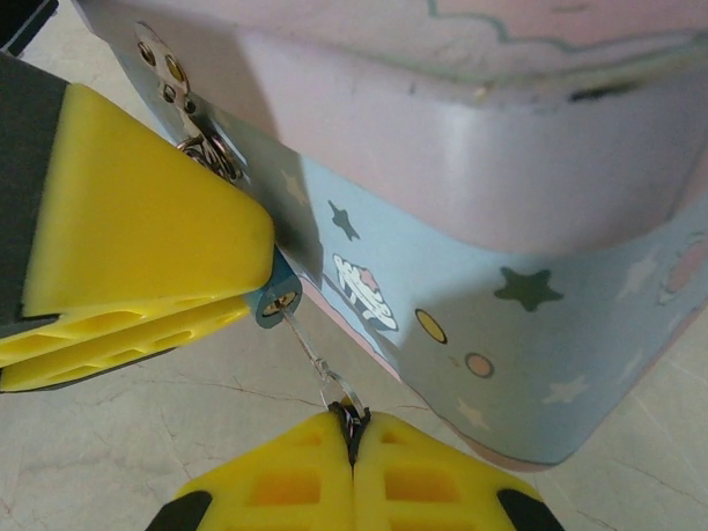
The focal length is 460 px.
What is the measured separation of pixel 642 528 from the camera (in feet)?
0.38

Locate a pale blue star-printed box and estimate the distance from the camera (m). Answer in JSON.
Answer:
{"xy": [443, 279], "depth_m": 0.058}

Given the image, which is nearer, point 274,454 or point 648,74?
point 648,74

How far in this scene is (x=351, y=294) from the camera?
0.300 feet

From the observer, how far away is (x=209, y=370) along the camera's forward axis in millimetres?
199

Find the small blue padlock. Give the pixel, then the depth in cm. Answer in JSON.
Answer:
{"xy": [279, 301], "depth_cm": 10.2}

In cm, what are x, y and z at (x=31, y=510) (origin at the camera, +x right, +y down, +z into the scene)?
(-15.6, 11.9, 21.4)

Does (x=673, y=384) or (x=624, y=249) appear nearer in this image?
(x=624, y=249)

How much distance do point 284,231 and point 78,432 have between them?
19.2 centimetres

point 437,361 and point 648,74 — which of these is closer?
point 648,74

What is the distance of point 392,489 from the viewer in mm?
71

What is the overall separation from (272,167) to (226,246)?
1.6 centimetres

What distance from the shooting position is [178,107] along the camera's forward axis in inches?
3.81

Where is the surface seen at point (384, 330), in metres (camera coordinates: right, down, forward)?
(0.006, 0.013, 0.088)

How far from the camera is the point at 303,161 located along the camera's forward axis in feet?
0.23

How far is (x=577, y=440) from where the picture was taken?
3.08 inches

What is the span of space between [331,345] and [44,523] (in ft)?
0.54

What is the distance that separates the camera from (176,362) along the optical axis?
0.21 m

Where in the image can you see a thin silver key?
(323,368)

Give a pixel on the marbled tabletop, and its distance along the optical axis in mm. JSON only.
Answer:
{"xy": [108, 436], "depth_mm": 210}
